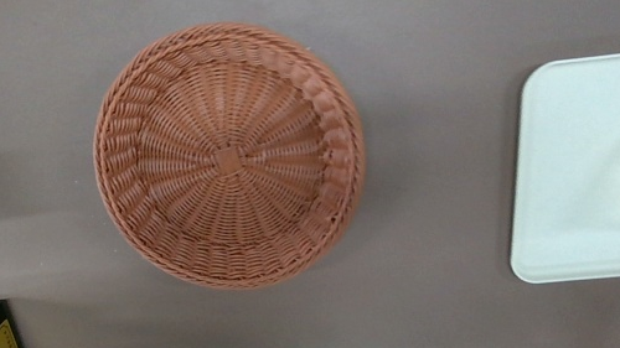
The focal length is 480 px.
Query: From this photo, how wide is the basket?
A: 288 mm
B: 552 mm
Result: A
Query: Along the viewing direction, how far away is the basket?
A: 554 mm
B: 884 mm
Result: A
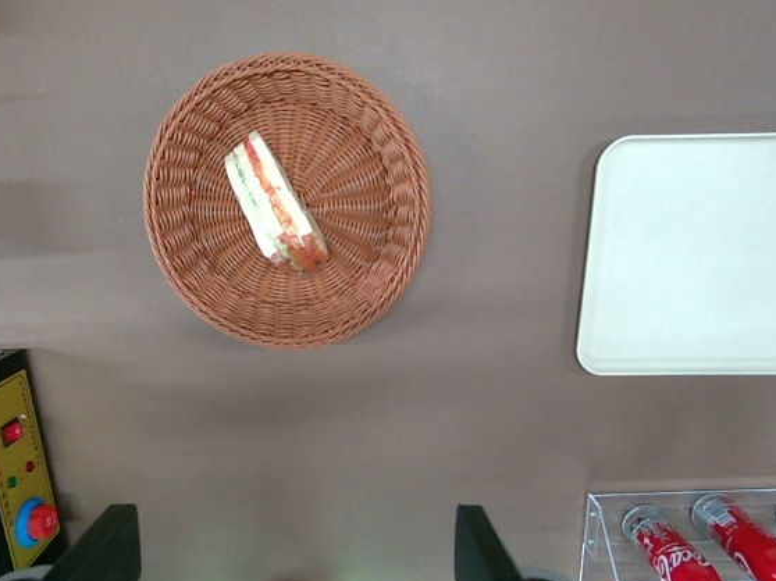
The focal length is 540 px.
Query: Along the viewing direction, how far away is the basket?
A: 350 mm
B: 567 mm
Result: B
